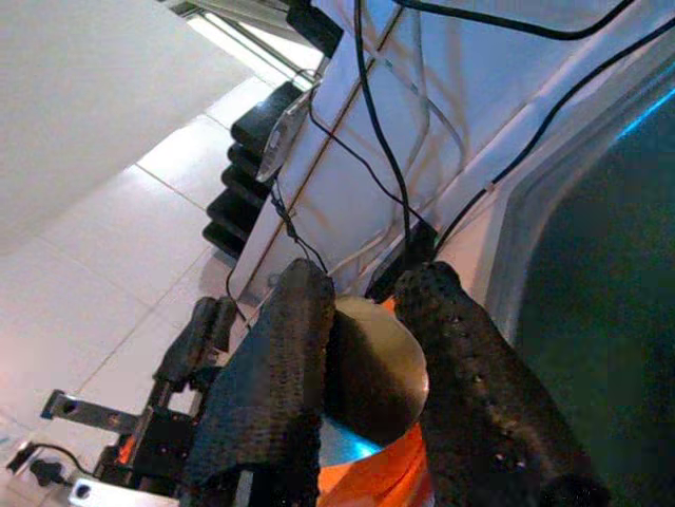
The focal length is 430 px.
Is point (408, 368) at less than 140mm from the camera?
Yes.

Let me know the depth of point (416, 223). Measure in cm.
About 57.6cm.

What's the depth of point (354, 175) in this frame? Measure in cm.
About 57.0cm.

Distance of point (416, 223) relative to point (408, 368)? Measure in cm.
About 50.9cm.

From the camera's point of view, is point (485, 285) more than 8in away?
Yes.

